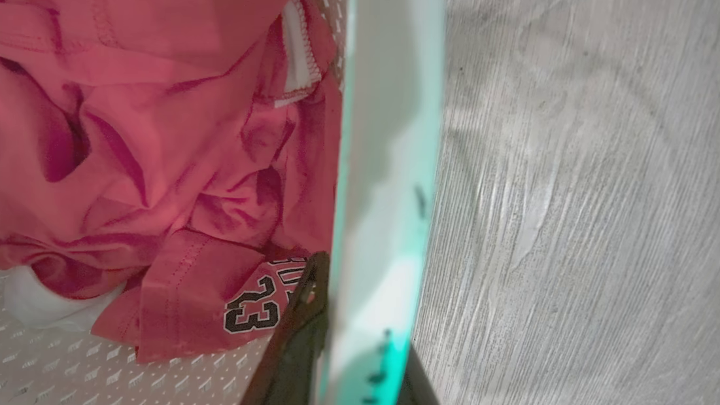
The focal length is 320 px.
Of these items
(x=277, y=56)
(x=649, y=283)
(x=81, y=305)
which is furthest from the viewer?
(x=649, y=283)

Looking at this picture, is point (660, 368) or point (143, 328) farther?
point (660, 368)

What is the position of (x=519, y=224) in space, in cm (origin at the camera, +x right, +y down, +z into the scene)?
(10.0, 1.4, 20.8)

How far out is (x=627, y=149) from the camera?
0.190m

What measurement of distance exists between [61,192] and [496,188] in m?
0.251

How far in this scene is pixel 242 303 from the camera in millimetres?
190

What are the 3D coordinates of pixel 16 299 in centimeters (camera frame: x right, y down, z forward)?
(-21.9, 6.2, 18.0)

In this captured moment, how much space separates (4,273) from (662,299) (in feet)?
1.434

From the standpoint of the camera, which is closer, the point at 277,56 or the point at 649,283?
the point at 277,56

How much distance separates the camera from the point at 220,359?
19.1cm

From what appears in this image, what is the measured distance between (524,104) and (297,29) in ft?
0.438

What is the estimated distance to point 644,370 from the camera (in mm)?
224

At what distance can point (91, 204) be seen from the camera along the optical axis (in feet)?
0.547

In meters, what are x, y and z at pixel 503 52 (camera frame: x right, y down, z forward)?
(0.080, -0.084, 0.186)

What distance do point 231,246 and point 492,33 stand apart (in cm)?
19.6

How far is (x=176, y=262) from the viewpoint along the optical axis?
0.182 metres

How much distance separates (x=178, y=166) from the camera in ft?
0.546

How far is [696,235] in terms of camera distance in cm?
19.6

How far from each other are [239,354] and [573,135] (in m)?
0.238

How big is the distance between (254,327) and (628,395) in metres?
0.267

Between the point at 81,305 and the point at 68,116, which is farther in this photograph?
the point at 81,305

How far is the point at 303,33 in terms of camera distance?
0.538 ft

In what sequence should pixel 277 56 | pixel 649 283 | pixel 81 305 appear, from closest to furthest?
1. pixel 277 56
2. pixel 81 305
3. pixel 649 283
